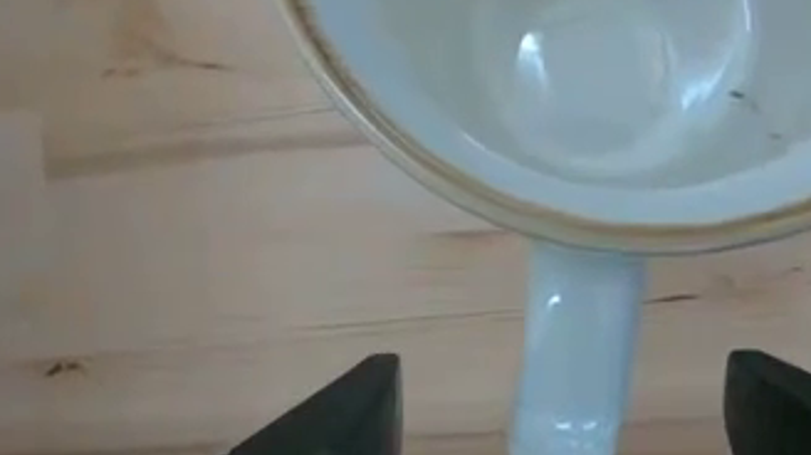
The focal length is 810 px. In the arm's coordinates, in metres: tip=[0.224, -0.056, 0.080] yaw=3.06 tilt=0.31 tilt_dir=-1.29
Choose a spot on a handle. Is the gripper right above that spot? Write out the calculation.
Handle: at (577, 374)
Spot straight below the gripper: (564, 378)
Offset right in the picture ≈ 0.002 m
Offset up in the picture ≈ 0.002 m
Picture right, in the arm's axes = (cos(yaw), sin(yaw)) = (cos(3.06), sin(3.06)) = (-0.997, 0.082)
Picture up, in the arm's axes = (-sin(yaw), cos(yaw)) = (-0.082, -0.997)
Move = offset right * picture right + offset up * picture up = 0.002 * (-0.997, 0.082) + 0.002 * (-0.082, -0.997) = (-0.002, -0.002) m
Goal = tip + move = (0.224, -0.056) + (-0.002, -0.002) = (0.222, -0.058) m
Length of the move = sqrt((-0.002)^2 + (-0.002)^2) = 0.003 m
Lined up (within 0.02 m)? 0.003 < 0.02, so yes
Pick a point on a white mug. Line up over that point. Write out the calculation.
White mug: at (686, 16)
Spot straight below the gripper: (564, 378)
Offset right in the picture ≈ 0.028 m
Offset up in the picture ≈ 0.068 m
Picture right, in the arm's axes = (cos(yaw), sin(yaw)) = (cos(3.06), sin(3.06)) = (-0.997, 0.082)
Picture up, in the arm's axes = (-sin(yaw), cos(yaw)) = (-0.082, -0.997)
Move = offset right * picture right + offset up * picture up = 0.028 * (-0.997, 0.082) + 0.068 * (-0.082, -0.997) = (-0.033, -0.066) m
Goal = tip + move = (0.224, -0.056) + (-0.033, -0.066) = (0.191, -0.122) m
Length of the move = sqrt((-0.033)^2 + (-0.066)^2) = 0.074 m
Lined up already (within 0.02 m)? 0.074 >= 0.02, so no
